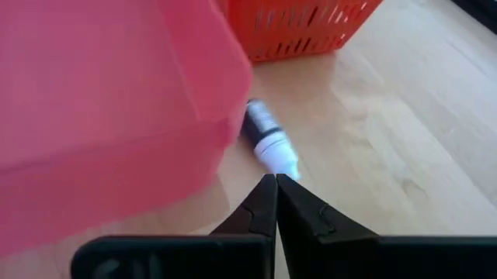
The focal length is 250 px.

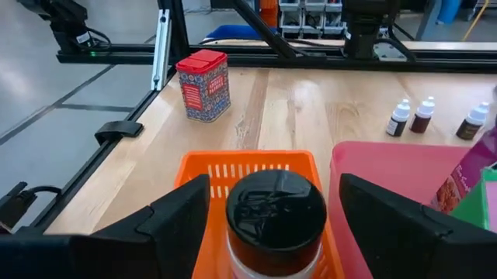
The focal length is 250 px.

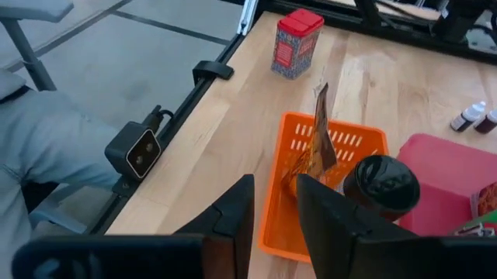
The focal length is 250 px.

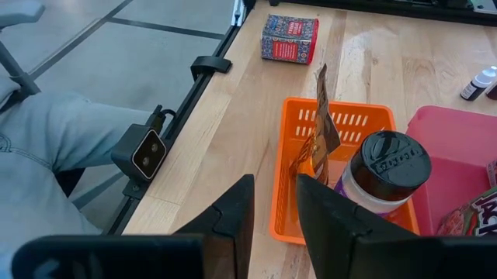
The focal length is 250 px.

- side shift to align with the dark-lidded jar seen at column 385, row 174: 70 mm to the right
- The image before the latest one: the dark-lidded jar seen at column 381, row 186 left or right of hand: Right
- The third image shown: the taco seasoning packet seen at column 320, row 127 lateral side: Right
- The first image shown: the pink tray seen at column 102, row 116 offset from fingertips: 94 mm to the left, 19 mm up and 41 mm forward
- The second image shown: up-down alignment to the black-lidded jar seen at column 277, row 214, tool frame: 6 mm down
